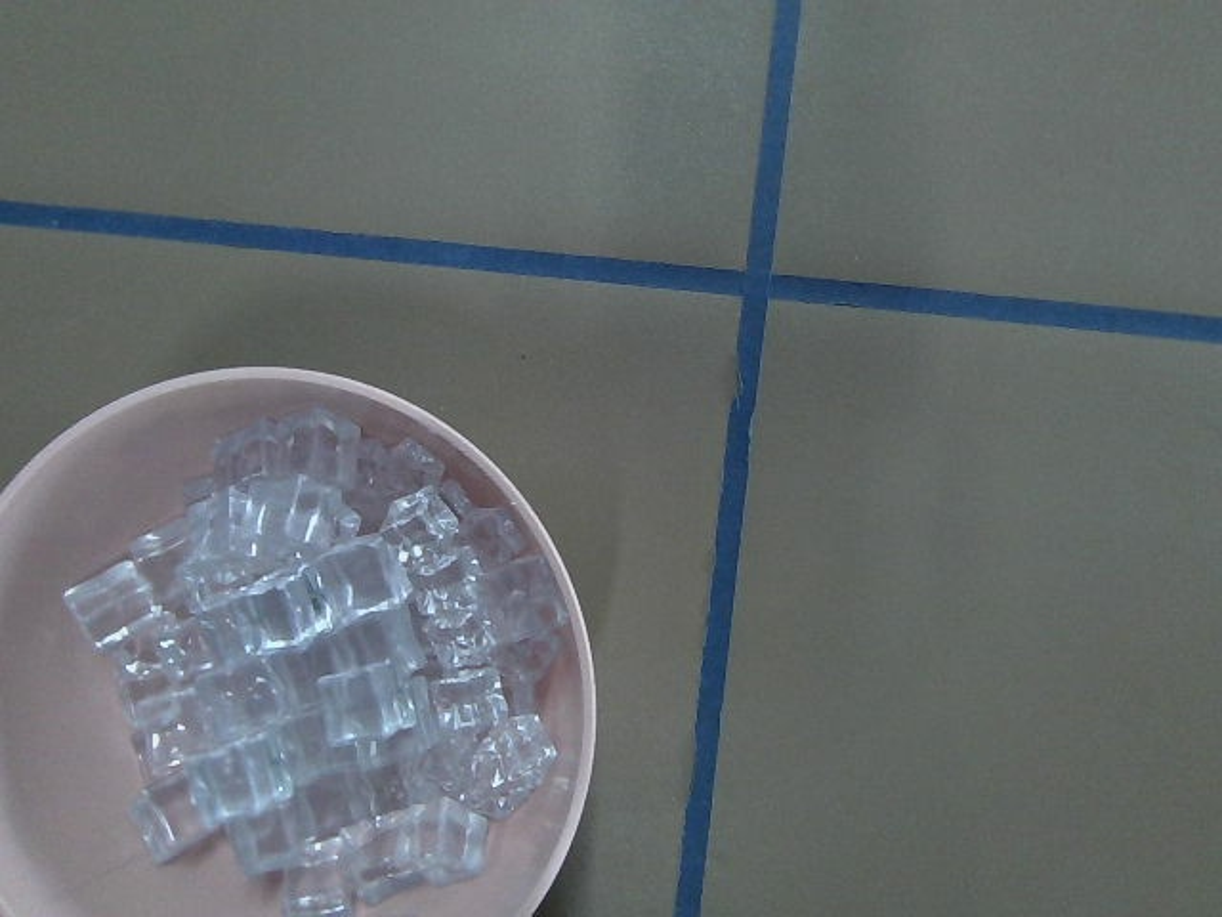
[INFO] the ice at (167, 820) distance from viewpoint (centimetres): 31.1
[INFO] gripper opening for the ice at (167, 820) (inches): 0.8
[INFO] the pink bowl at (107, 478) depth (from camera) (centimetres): 28.8
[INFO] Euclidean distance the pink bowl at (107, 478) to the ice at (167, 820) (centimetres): 12.3
